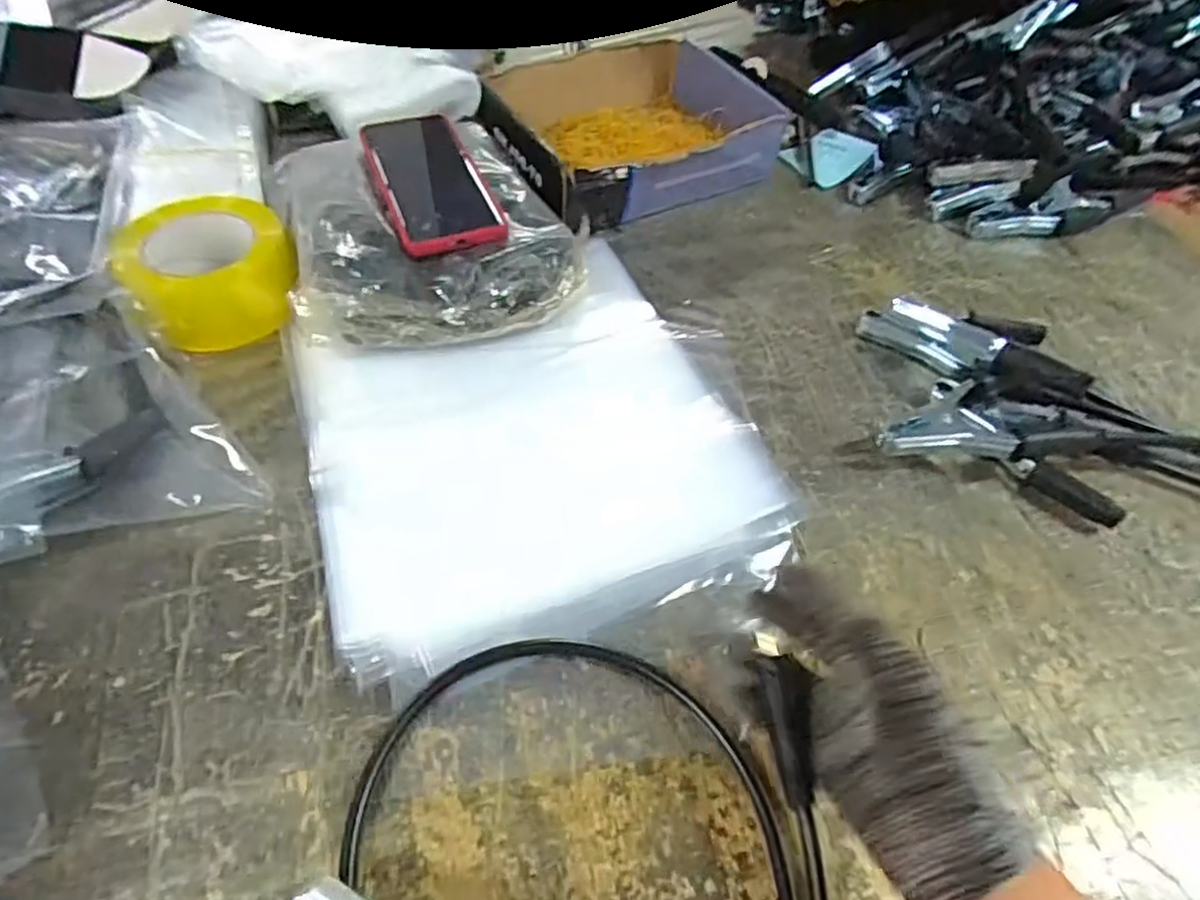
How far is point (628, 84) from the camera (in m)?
0.660
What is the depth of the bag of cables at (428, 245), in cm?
57.2
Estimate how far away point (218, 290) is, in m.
0.501
